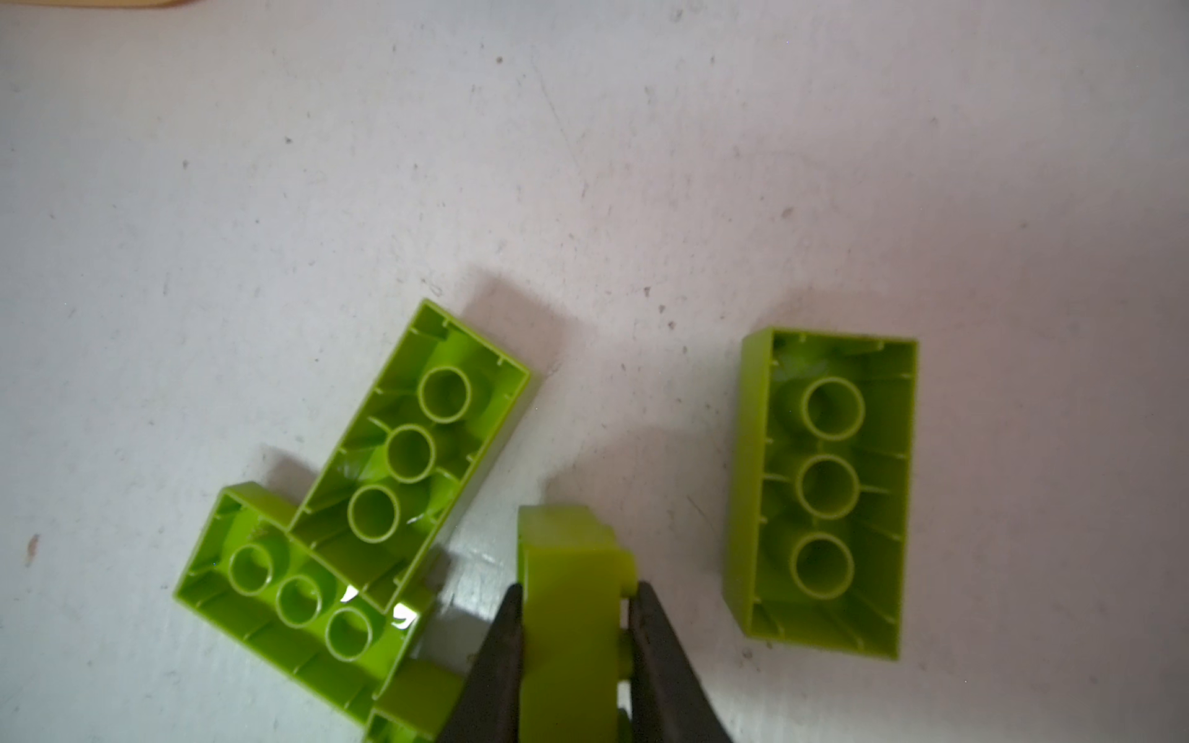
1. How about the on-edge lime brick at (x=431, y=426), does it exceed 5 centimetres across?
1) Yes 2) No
2
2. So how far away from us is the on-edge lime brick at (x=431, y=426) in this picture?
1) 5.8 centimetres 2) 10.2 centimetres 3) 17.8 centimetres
2
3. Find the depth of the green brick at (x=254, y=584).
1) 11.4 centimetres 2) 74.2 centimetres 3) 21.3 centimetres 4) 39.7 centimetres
1
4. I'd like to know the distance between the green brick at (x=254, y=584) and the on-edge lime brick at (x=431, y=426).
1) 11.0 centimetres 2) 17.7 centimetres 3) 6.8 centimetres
3
